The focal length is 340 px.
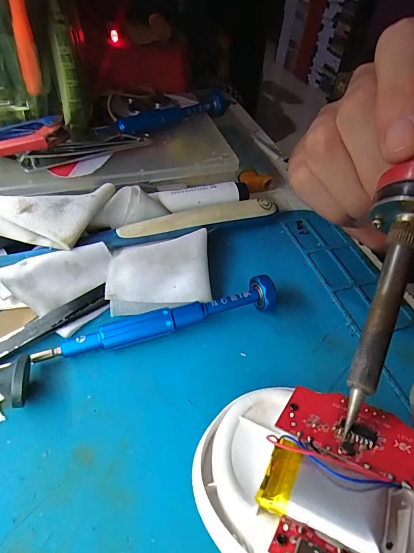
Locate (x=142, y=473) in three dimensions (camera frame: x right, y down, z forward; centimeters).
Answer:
(-2.2, 6.6, 11.5)

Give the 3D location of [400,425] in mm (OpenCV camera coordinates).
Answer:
(59, 45, 105)

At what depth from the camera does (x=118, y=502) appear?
10.9cm

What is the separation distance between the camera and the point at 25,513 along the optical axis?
0.349ft

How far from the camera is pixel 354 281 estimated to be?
17.6cm

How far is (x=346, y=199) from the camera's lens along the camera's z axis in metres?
0.153

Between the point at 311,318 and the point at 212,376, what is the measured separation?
5.6 cm

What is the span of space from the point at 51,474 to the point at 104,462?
17mm

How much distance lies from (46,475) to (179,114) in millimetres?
207

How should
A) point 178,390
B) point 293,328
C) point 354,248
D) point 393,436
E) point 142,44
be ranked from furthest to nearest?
point 142,44
point 354,248
point 293,328
point 178,390
point 393,436

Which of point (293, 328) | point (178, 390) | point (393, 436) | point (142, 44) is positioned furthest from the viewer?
point (142, 44)

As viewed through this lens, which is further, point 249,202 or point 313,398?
point 249,202

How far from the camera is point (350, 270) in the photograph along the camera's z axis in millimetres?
184

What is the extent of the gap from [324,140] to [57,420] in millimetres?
153

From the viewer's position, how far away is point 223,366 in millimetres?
143

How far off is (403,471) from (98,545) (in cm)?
9.0

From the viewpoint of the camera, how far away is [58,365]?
5.49 inches

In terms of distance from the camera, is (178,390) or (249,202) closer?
(178,390)

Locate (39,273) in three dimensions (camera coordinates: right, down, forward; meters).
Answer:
(-0.073, -0.001, 0.150)

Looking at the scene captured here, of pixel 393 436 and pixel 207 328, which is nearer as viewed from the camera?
pixel 393 436

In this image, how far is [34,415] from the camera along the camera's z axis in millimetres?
126

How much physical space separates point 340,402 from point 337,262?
9.2cm

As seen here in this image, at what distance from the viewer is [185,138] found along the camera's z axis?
0.714 ft
